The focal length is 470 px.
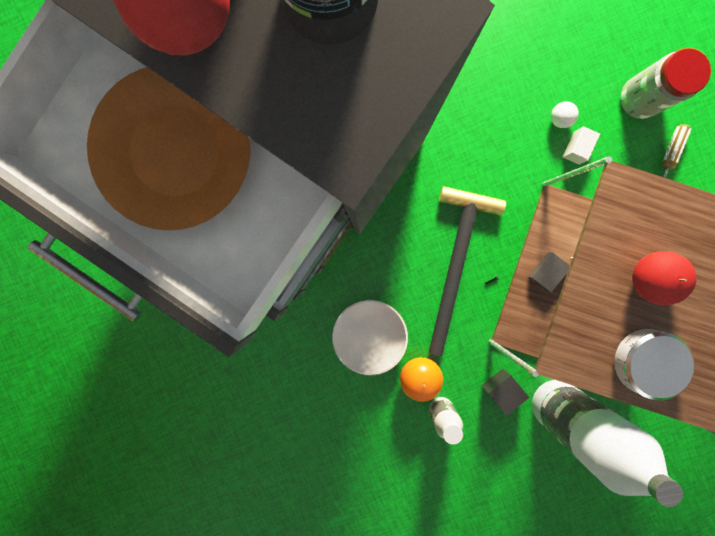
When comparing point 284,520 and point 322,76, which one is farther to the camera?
point 284,520

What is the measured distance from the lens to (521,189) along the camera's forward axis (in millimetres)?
826

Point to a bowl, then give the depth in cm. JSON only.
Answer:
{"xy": [370, 337], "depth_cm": 83.5}

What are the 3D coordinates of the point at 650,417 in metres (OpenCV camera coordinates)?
(0.522, 0.266, 0.835)

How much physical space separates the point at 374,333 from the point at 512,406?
0.262 meters

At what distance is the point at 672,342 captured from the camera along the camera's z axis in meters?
0.576

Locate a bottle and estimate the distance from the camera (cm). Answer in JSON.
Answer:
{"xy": [606, 443], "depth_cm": 60.1}

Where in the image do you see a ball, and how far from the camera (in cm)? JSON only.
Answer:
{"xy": [564, 114], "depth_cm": 78.0}

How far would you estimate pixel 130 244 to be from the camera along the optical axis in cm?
43.5

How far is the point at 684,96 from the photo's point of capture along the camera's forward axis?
0.706 meters

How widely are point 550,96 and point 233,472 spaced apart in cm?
87.6

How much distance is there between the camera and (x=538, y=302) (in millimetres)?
824

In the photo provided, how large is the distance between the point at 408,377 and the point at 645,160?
1.840 feet

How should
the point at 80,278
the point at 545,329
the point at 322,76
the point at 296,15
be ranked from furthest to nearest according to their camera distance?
the point at 545,329
the point at 80,278
the point at 322,76
the point at 296,15

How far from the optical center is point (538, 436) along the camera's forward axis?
0.840m

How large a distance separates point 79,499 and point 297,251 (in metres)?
0.778

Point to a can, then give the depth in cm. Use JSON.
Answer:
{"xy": [654, 363], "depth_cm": 57.7}

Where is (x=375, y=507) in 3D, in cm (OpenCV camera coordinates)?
(3.3, 43.3, 84.9)

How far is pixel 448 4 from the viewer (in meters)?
0.368

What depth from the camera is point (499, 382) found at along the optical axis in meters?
0.798

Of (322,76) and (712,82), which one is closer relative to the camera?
(322,76)
